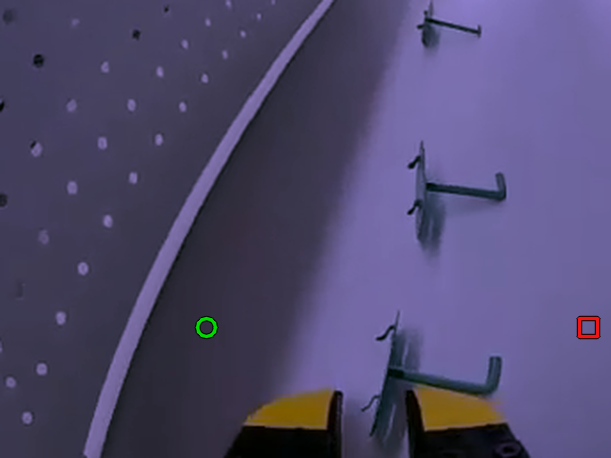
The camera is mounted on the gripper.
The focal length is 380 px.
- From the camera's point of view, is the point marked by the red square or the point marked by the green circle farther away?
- The point marked by the green circle
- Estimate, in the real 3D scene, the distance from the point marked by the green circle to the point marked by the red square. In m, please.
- 0.166 m
